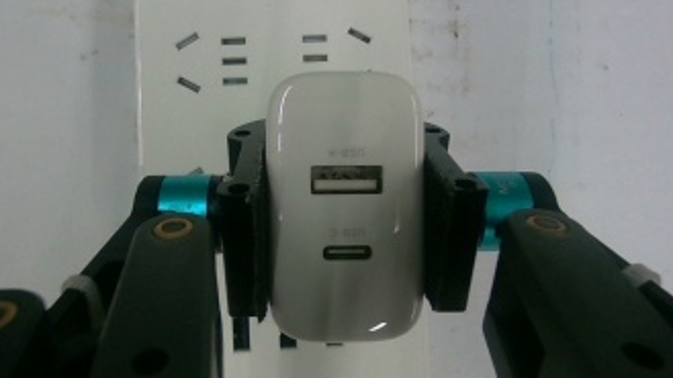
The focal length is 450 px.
**Question:** What would you say the width of the white charger seen at (344,150) is?
**Answer:** About 3.2 centimeters.

**Question:** From end to end, how long is the white charger seen at (344,150)?
**Answer:** About 5.9 centimeters.

**Question:** Quick one: depth of the white charger seen at (344,150)?
**Answer:** About 9.5 centimeters.

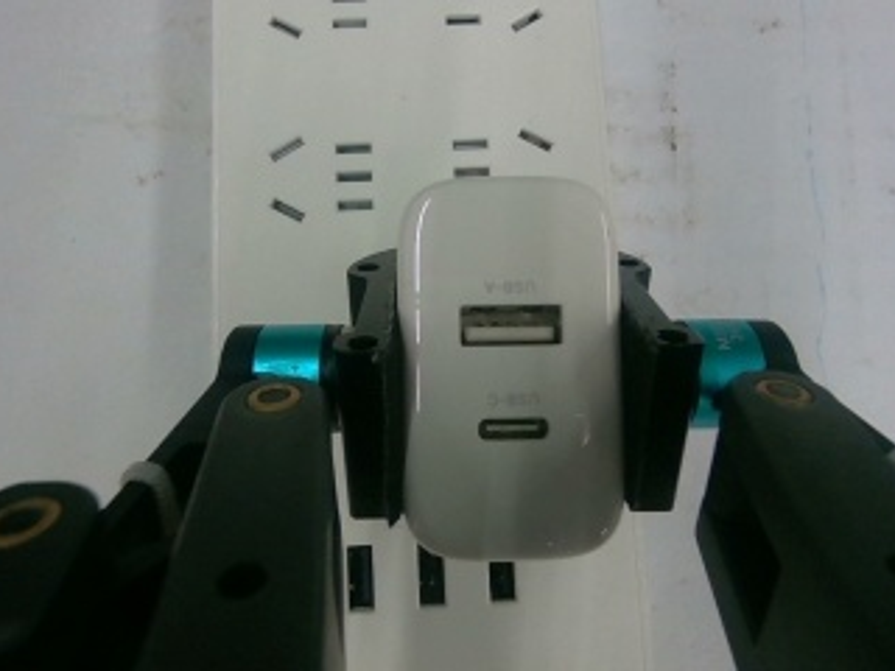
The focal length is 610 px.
**Question:** Quick one: depth of the white charger seen at (507,247)?
**Answer:** About 9.4 centimeters.

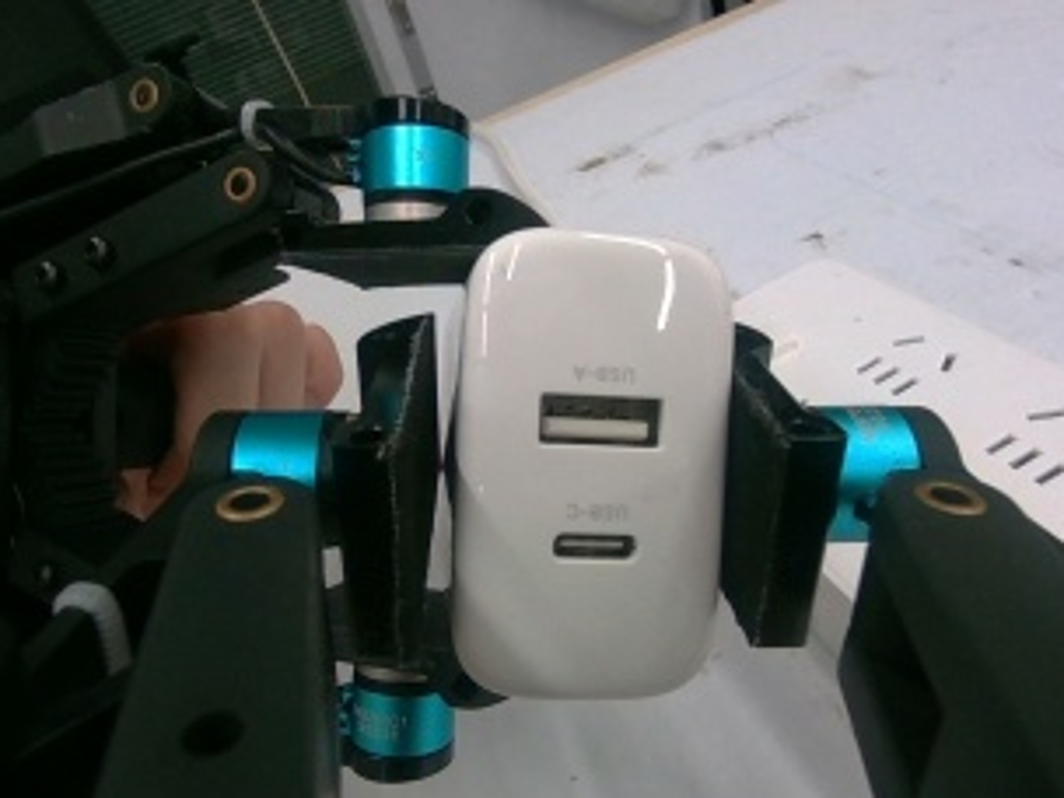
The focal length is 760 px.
**Question:** Quick one: depth of the white charger seen at (596,358)?
**Answer:** About 9.5 centimeters.

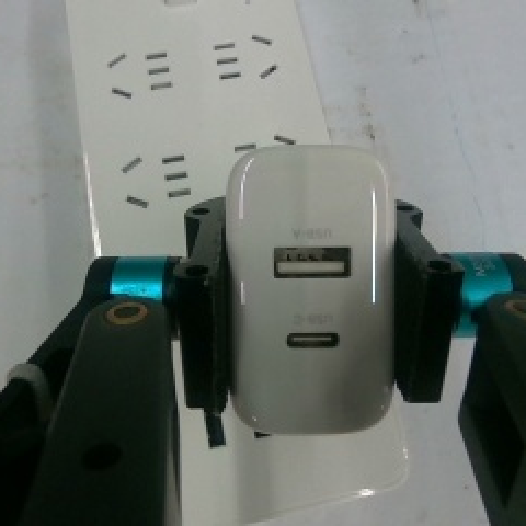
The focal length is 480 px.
**Question:** Quick one: depth of the power strip seen at (193,82)?
**Answer:** About 17.1 centimeters.

